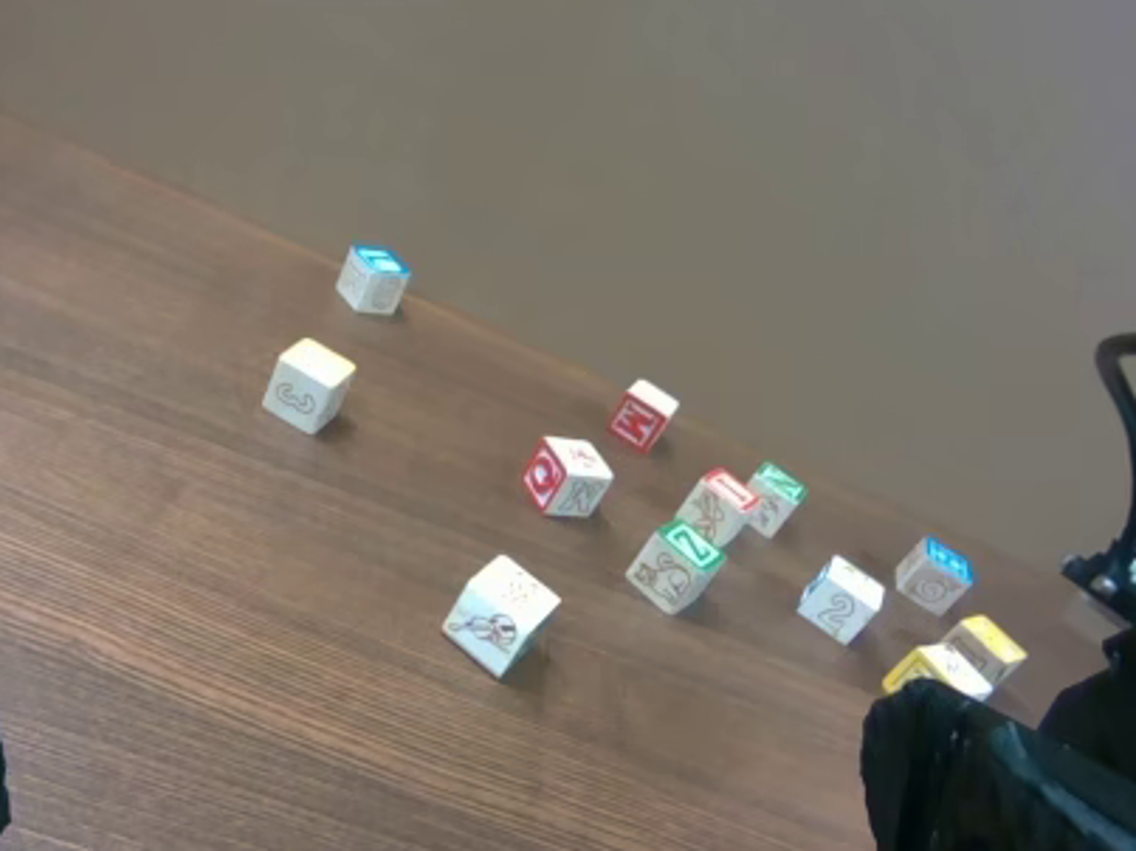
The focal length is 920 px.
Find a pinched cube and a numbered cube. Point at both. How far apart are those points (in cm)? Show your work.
Pinched cube: at (565, 474), depth ≈ 45.2 cm
Numbered cube: at (500, 612), depth ≈ 34.5 cm
Difference across the image ≈ 5.8 cm
Depth difference = 45.2 - 34.5 = 10.7 cm
Distance = √(difference across the image² + depth difference²) = √(5.8² + 10.7²) = 12.2 cm
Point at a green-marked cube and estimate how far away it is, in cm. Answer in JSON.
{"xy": [776, 486], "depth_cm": 54.1}
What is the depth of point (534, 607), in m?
0.349
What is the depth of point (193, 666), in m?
0.297
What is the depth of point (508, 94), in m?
0.557
